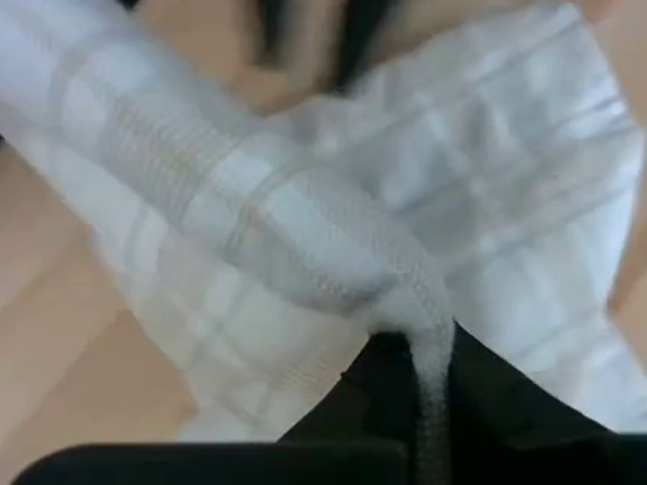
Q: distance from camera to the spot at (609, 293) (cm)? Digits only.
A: 22.0
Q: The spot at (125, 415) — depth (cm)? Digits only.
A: 23.6
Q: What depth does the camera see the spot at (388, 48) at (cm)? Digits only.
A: 26.0
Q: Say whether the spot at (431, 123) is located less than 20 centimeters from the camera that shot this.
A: No
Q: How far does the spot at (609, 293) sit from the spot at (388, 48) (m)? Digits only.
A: 0.165
